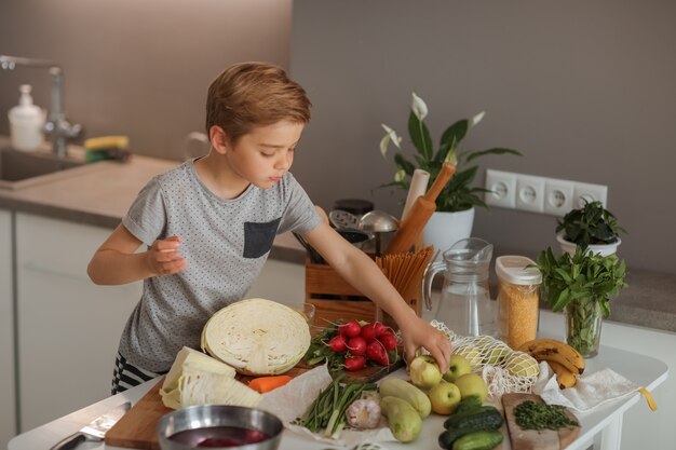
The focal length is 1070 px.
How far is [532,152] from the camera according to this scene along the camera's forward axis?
8.36ft

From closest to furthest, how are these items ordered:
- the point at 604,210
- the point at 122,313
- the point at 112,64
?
the point at 604,210 < the point at 122,313 < the point at 112,64

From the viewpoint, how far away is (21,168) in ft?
11.2

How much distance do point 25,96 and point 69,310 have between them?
0.82m

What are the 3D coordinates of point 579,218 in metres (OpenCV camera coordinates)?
(0.52, -0.01, 2.29)

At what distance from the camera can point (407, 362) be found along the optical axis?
1895 millimetres

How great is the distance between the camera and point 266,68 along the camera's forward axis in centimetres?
184

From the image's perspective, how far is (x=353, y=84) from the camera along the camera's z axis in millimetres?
2730

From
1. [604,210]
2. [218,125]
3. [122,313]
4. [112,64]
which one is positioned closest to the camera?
[218,125]

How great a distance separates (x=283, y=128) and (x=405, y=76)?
3.01ft

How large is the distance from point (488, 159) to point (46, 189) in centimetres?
125

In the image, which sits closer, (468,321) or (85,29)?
(468,321)

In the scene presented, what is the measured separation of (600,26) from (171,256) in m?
1.23

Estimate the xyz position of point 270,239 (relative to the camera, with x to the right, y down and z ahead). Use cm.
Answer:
(-13, 3, 203)

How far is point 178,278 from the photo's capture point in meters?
1.98

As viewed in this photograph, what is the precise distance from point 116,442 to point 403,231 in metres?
0.82

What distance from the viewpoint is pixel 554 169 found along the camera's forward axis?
2.53 m

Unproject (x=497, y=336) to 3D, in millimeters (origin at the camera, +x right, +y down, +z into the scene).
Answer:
(310, 217, 2080)

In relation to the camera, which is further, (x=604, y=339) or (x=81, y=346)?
(x=81, y=346)

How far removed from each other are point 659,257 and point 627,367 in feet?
1.68

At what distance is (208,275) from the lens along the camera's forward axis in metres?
1.98

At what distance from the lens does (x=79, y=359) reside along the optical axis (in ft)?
9.75

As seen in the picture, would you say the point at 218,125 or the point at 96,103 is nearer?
the point at 218,125
